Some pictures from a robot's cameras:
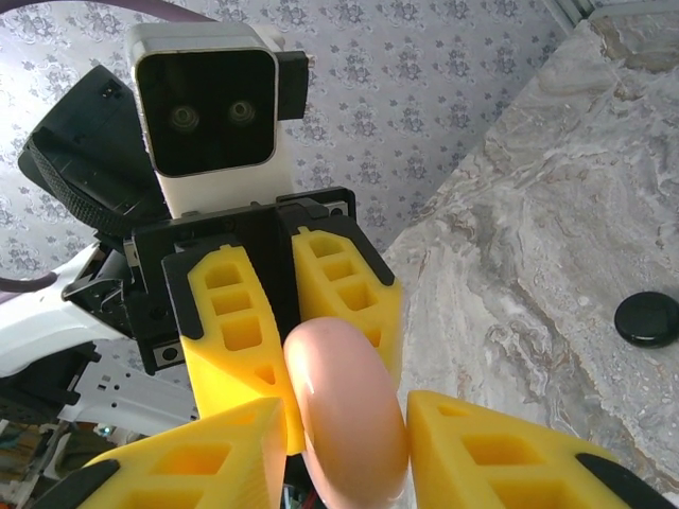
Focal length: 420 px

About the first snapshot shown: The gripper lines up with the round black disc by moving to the right.
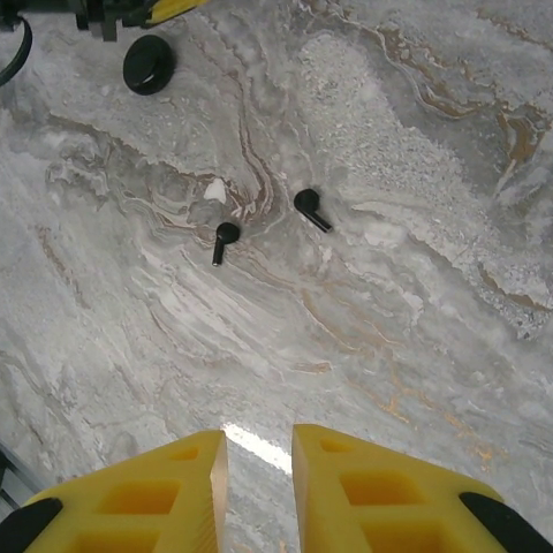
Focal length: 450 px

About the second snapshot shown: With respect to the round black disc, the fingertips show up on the right side of the frame.
